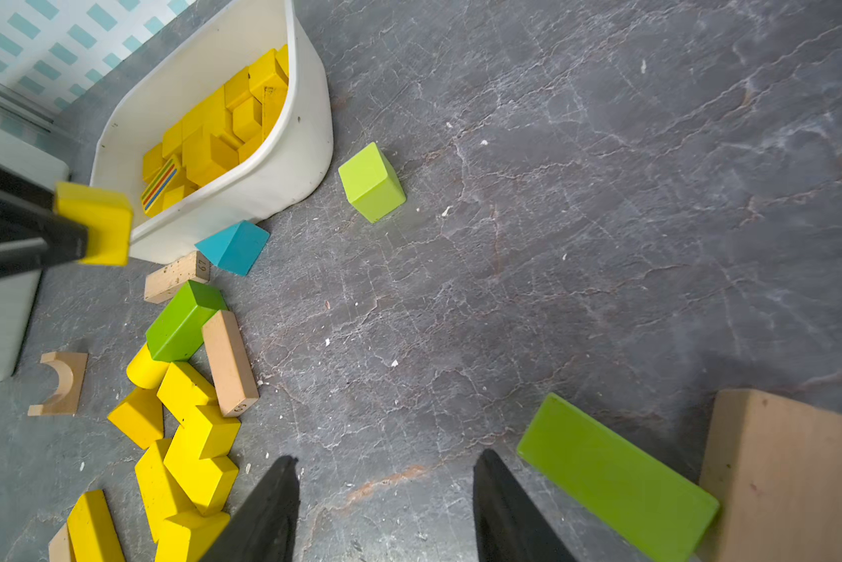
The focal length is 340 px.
To reach the white plastic tub at [254, 26], which is stationary, would the green block at [660, 511] move closer to the camera or farther from the camera?
farther

Assess: is the green block at [660, 511] narrow enough for a finger spread of 10 mm?
No.

Which horizontal direction in the frame leads the white plastic tub at [254, 26] to the green block at [660, 511]?
right

To bring the white plastic tub at [254, 26] over to the green block at [660, 511], does the robot need to move it down or up in the image?
down

